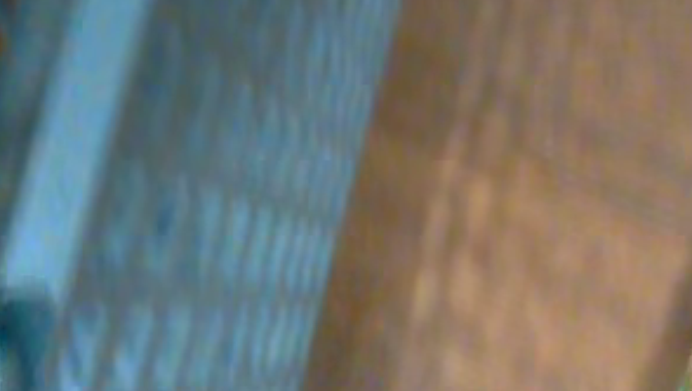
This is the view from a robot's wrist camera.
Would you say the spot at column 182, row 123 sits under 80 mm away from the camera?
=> No
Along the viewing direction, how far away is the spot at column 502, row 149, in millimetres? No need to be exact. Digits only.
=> 402
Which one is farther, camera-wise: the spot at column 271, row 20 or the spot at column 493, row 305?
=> spot at column 493, row 305
